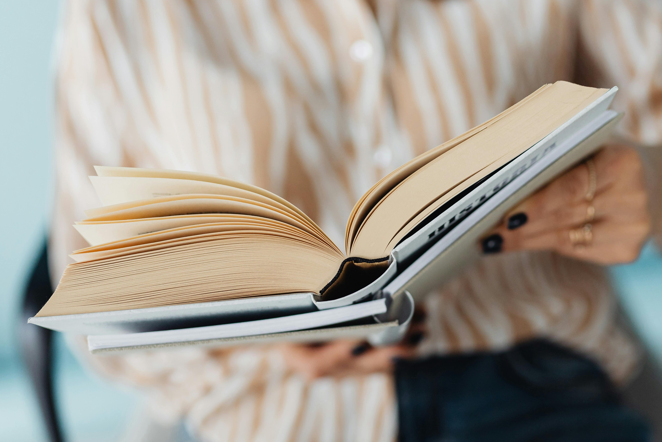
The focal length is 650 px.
- length estimate for the white hardcover book at <393, 283> (m): 0.241
- distance camera to the black chair frame at <56, 435> (m): 0.535
- camera range to the white hardcover book at <393, 283> (m): 0.273
